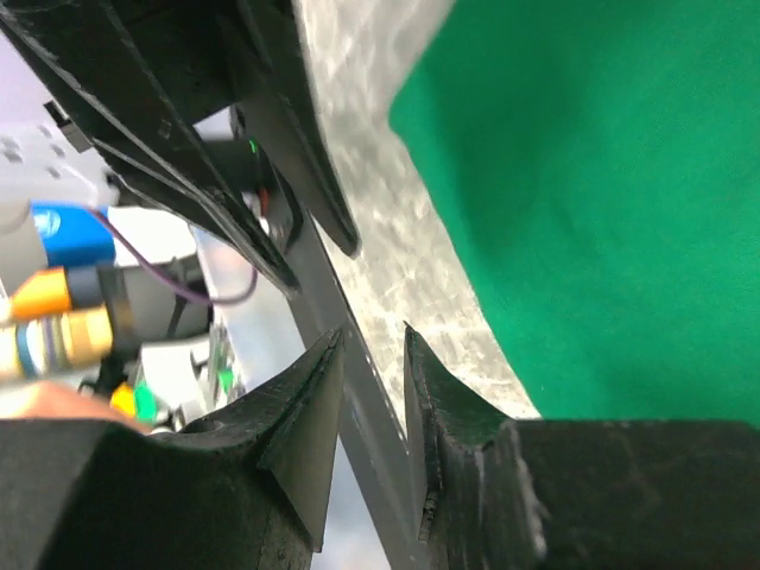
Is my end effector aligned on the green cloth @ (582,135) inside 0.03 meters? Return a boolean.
False
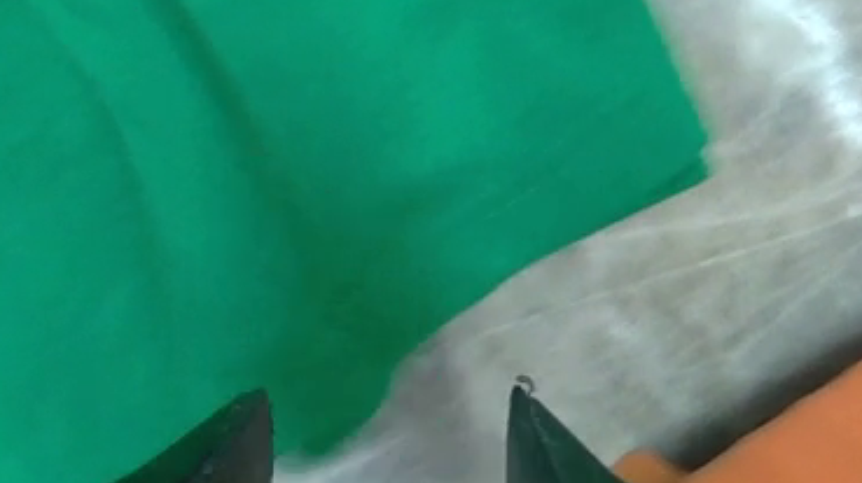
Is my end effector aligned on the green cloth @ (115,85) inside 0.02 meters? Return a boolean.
False
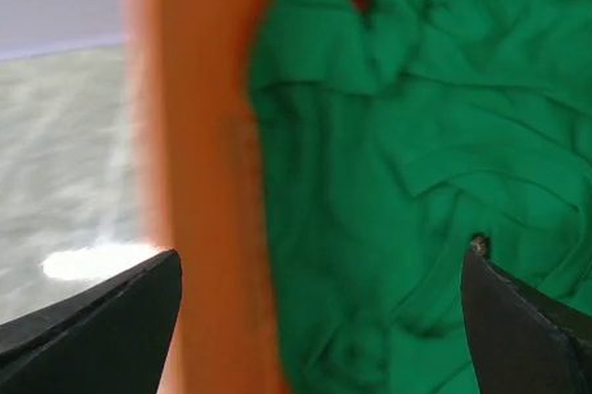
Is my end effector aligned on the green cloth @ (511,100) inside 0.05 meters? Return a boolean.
False
